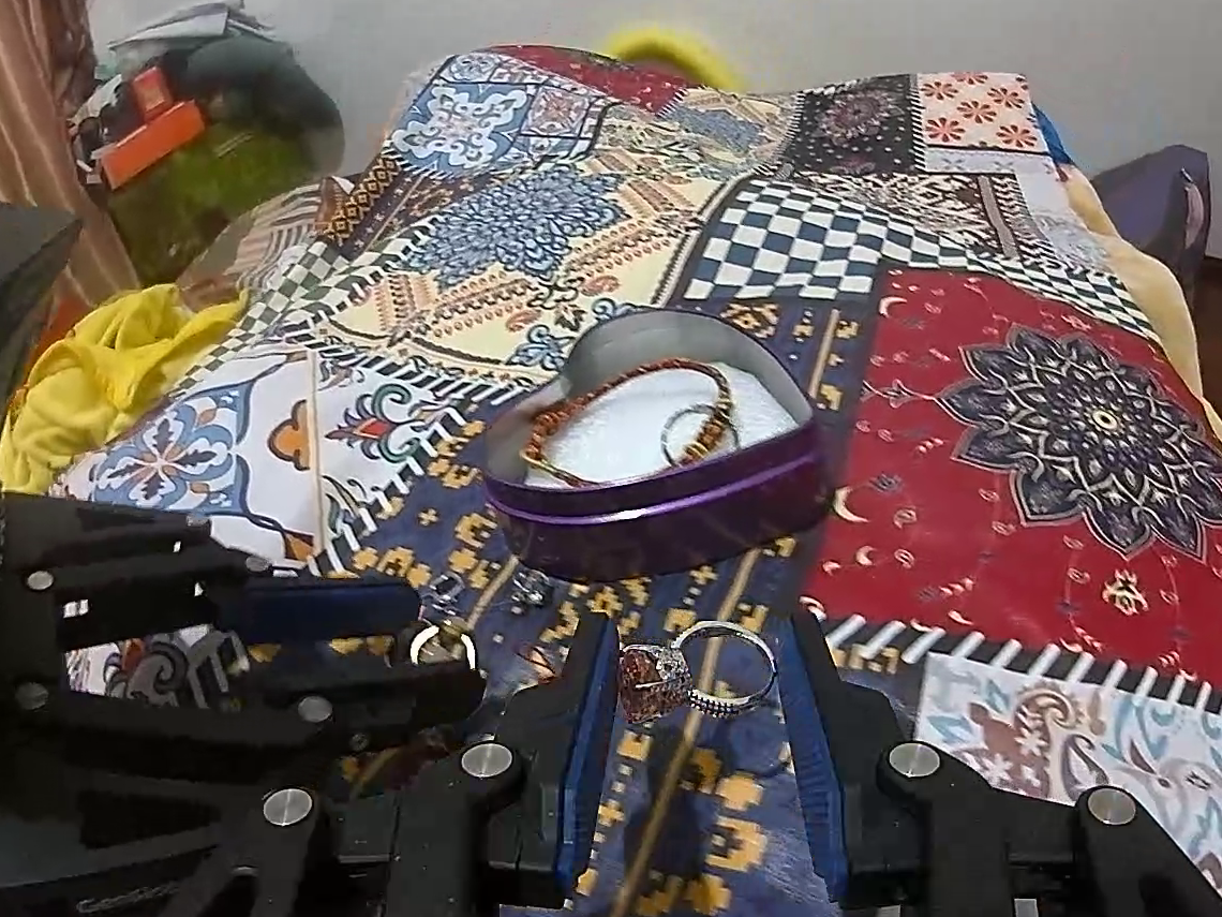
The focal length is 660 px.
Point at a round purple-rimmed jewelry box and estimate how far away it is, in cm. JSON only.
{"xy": [736, 501], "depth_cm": 17.5}
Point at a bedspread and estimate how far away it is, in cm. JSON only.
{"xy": [1052, 555], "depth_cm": 16.5}
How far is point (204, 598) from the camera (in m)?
0.12
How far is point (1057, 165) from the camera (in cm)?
51.5
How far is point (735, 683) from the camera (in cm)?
15.3
